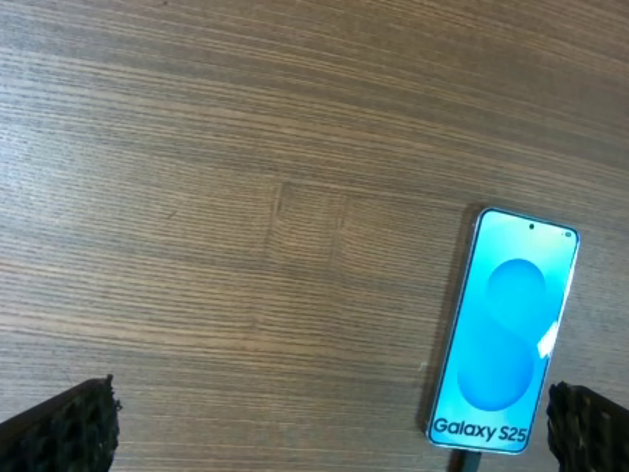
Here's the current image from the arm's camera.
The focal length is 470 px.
Input: I want to know how far point (561, 363) is from the camera.
Output: about 29.4 cm
Input: How far is point (132, 394) from me, looking through this camera?
Output: about 25.1 cm
Input: Estimate how far point (561, 363) lies from point (331, 433) in the physical scene.
Output: about 15.7 cm
Input: distance camera point (344, 220)
Output: about 26.3 cm
